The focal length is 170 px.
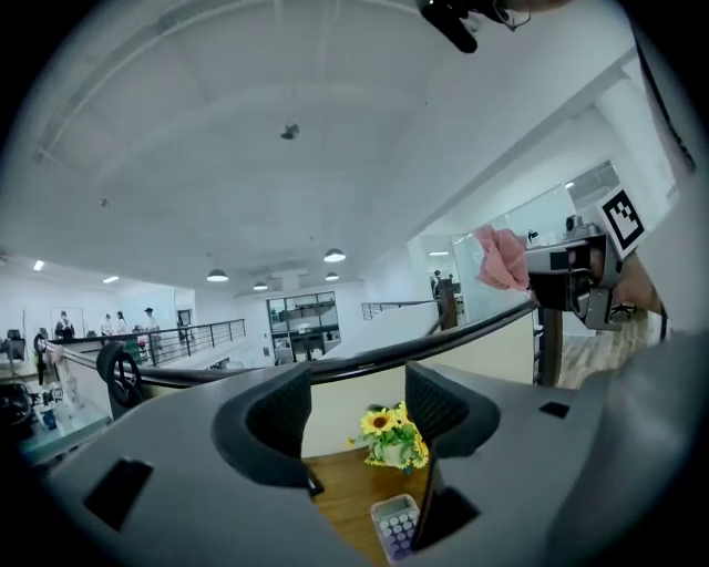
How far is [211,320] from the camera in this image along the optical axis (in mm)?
4225

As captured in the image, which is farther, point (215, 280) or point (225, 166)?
point (215, 280)

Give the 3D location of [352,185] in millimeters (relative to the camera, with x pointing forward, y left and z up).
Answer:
(3115, 94, 1935)

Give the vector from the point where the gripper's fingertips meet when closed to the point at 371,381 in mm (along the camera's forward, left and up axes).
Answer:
(336, -34, -242)

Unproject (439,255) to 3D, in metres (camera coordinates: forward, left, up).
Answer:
(3.798, -1.983, 0.623)

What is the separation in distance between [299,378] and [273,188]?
11.545 ft

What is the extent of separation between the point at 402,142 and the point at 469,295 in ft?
11.330

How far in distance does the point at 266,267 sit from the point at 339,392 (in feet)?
19.105

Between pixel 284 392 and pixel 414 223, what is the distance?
2755mm

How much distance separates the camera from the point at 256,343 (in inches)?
205.75

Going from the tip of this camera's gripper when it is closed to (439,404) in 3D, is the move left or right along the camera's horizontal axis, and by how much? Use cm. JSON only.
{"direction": "right", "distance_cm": 2.7}

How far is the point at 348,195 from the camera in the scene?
3.364 meters

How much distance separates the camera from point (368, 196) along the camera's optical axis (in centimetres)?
351.8

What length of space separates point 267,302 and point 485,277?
20.906 ft

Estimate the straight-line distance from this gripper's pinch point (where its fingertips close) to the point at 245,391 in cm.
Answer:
8.0

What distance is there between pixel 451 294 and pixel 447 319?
36.5cm

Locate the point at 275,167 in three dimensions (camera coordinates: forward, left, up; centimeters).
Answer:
(228.2, 135.2, 186.6)

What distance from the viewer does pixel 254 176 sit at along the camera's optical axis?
90.88 inches

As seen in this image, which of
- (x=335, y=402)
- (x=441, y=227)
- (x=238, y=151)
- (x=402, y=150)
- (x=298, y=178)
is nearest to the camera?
(x=335, y=402)

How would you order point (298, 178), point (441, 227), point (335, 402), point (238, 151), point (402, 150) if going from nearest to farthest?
point (335, 402) < point (238, 151) < point (402, 150) < point (298, 178) < point (441, 227)

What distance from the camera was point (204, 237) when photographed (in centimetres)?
321.3

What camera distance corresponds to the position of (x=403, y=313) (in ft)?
7.100

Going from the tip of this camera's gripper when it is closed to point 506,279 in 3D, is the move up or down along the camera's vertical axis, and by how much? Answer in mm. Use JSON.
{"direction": "up", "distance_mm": 55}

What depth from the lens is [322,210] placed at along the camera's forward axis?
11.969 feet

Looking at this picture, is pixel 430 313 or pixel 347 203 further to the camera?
pixel 347 203

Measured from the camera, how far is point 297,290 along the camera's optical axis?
5.599 meters
